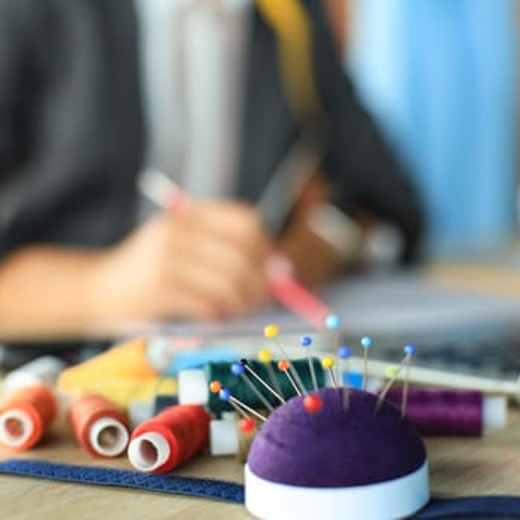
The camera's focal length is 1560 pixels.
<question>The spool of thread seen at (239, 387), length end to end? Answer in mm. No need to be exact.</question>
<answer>56</answer>
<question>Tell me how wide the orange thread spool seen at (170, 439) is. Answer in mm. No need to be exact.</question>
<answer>19</answer>
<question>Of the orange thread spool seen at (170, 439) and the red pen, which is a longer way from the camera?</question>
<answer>red pen</answer>
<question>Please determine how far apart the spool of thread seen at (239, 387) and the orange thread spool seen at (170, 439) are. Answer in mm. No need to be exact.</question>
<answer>36</answer>
